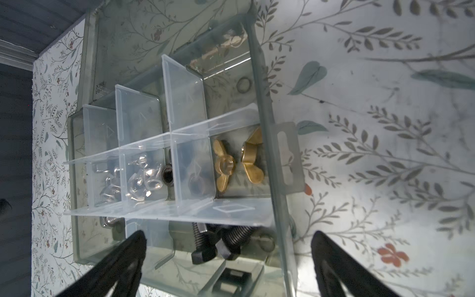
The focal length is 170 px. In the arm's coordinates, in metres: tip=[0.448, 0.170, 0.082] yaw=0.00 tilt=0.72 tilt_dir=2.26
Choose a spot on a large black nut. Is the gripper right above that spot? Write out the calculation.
Large black nut: pixel (230, 253)
Where the gripper would land: (263, 206)
Offset right in the picture ~ -0.022 m
Offset up in the picture ~ -0.033 m
Picture right, in the arm's axes = (cos(yaw), sin(yaw)) = (cos(0.00), sin(0.00)) = (1.000, 0.000)
Picture up, in the arm's axes = (-sin(yaw), cos(yaw)) = (0.000, 1.000)
Move = offset right * picture right + offset up * picture up = -0.022 * (1.000, 0.000) + (-0.033) * (0.000, 1.000) = (-0.022, -0.033) m
New position = tip + move = (0.448, 0.170) + (-0.022, -0.033) = (0.426, 0.137) m
Length of the move = sqrt((-0.022)**2 + (-0.033)**2) = 0.040 m
Lined up (within 0.02 m)? 0.040 >= 0.02, so no
